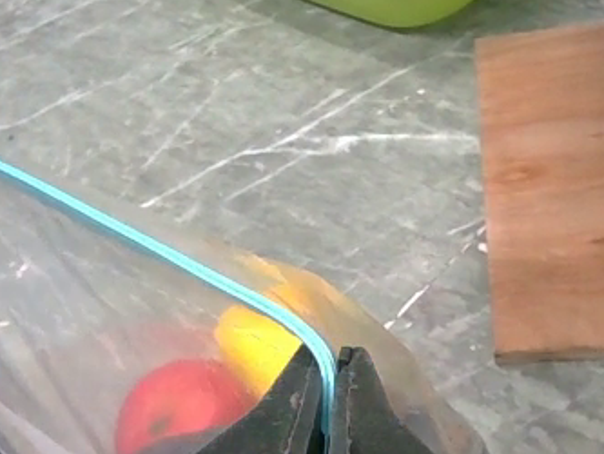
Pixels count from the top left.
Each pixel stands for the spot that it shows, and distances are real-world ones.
How far is the point at (247, 97) located from the point at (323, 200)? Answer: ~11.3cm
Between the point at (570, 89) and the point at (434, 6), how far is it? Answer: Roughly 10.9cm.
How far does the point at (323, 200) lie from the point of view of this shot? Answer: The camera is 47.6cm from the point at (323, 200).
Kindly provide the distance between the point at (129, 44) and the point at (205, 60). Answer: They're about 7.2cm apart.
How far does the point at (129, 44) lie from the point of view of this shot? Answer: That's 61.4cm.
